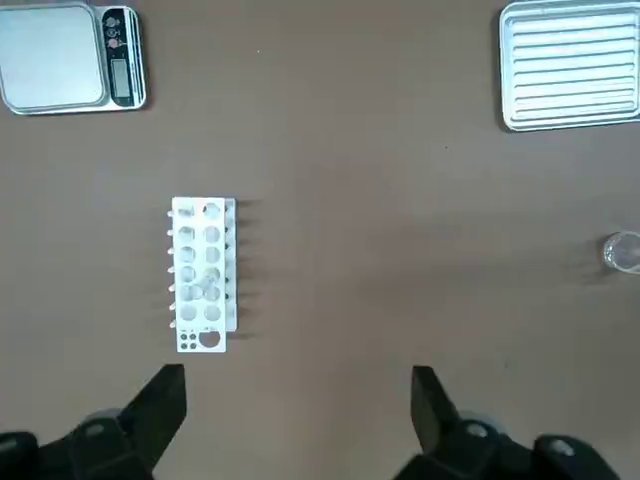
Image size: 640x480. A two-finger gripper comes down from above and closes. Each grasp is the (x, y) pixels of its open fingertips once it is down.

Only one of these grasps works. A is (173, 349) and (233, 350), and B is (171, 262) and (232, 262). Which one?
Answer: B

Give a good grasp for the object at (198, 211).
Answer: [[171, 275], [232, 280]]

